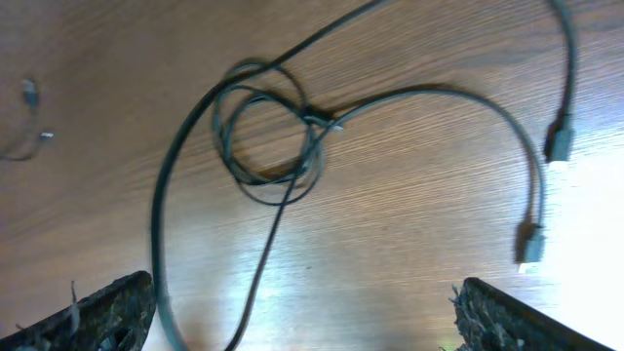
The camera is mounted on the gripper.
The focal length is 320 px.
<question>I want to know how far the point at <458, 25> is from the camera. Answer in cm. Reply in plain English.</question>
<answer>From where the picture was taken, the point at <458, 25> is about 22.0 centimeters away.</answer>
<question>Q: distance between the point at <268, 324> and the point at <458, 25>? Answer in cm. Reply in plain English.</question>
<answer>A straight line from the point at <268, 324> to the point at <458, 25> would be 39.4 centimeters long.</answer>
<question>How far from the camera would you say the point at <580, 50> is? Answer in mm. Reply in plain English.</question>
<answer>From the viewpoint of this photo, the point at <580, 50> is 205 millimeters away.</answer>
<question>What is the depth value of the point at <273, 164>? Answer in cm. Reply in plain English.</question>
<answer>In camera coordinates, the point at <273, 164> has a depth of 31.4 centimeters.</answer>
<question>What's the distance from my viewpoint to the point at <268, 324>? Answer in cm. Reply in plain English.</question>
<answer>The point at <268, 324> has a depth from the camera of 41.7 centimeters.</answer>
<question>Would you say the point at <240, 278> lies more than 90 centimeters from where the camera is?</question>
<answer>no</answer>
